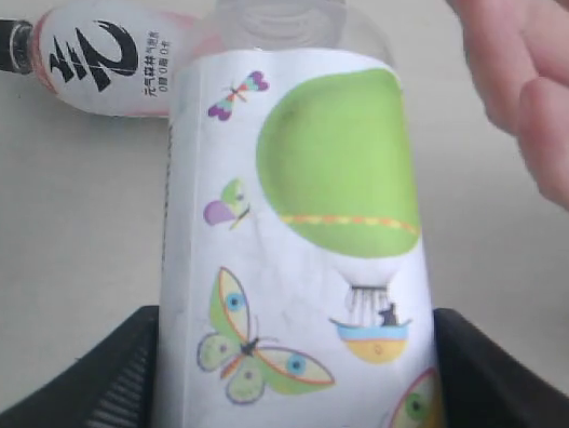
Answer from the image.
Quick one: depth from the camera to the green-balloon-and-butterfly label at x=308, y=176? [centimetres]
Around 9.8 centimetres.
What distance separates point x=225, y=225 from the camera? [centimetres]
Close to 9.7 centimetres.
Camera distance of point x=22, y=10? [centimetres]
Somewhere near 37.7 centimetres.
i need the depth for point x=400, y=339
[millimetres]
That's 92 millimetres.
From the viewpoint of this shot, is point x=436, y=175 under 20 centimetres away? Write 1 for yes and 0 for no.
0
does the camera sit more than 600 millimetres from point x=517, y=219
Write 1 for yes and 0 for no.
0
